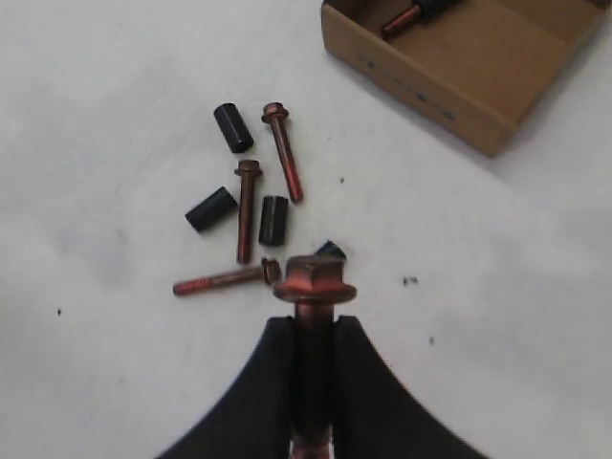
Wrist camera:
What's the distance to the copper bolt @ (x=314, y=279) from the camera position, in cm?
10.3 cm
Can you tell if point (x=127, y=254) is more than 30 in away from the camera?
No
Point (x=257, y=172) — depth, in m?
0.322 m
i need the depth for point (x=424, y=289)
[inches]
12.2 in
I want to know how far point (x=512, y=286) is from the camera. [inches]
12.0 in
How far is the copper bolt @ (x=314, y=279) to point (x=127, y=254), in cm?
26.0 cm
